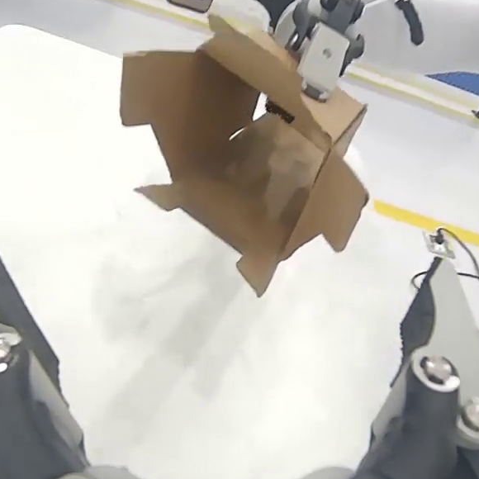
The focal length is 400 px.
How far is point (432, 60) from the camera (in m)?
0.38
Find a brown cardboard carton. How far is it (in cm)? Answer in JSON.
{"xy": [268, 185], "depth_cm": 27.0}
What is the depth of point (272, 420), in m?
0.28
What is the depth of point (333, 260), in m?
0.44
